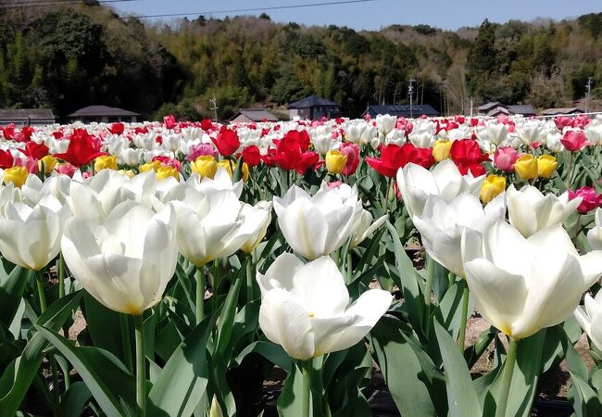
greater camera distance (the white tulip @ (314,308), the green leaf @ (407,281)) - The green leaf.
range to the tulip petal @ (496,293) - 0.683 m.
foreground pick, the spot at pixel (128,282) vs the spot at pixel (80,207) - The spot at pixel (128,282).
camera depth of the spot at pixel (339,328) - 0.689 m.
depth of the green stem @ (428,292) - 0.995 m.
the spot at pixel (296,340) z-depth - 0.695 m.
